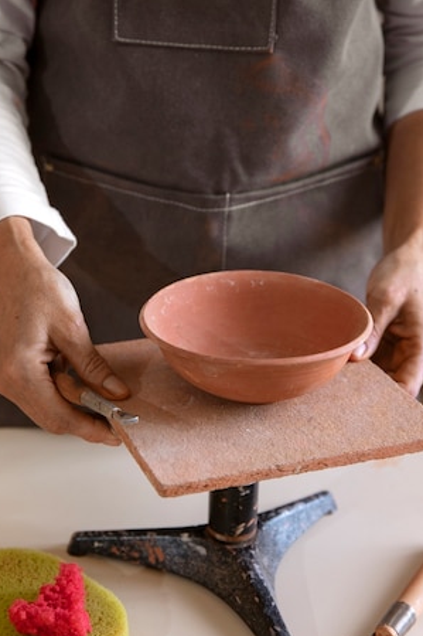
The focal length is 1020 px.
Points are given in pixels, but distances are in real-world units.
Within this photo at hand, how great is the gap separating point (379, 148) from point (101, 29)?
0.40 metres

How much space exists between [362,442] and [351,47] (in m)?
0.58

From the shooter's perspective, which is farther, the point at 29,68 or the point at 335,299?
the point at 29,68

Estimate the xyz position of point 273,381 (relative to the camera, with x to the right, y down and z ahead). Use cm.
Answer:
(5, 5, 81)

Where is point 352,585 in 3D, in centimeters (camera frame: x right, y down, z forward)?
(13, 24, 92)

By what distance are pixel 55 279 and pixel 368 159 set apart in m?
0.53

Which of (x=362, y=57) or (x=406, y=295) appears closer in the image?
(x=406, y=295)

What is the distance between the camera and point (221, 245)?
122 cm

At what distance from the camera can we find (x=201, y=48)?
1.14m

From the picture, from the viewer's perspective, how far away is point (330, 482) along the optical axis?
42.7 inches

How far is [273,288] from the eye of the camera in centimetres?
95

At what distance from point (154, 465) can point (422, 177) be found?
1.95 feet

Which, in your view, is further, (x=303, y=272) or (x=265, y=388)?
(x=303, y=272)

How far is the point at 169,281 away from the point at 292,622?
1.65 feet

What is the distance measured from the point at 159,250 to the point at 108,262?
0.07m

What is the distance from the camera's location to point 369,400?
2.85 feet

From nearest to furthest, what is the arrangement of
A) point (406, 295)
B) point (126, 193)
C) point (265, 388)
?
1. point (265, 388)
2. point (406, 295)
3. point (126, 193)

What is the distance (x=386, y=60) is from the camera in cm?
135

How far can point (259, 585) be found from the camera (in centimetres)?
88

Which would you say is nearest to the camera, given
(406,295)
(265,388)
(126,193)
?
(265,388)

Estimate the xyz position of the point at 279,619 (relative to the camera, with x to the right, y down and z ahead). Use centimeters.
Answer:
(6, 25, 85)

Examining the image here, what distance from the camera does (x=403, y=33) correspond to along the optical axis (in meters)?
1.31

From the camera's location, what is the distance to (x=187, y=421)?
837mm
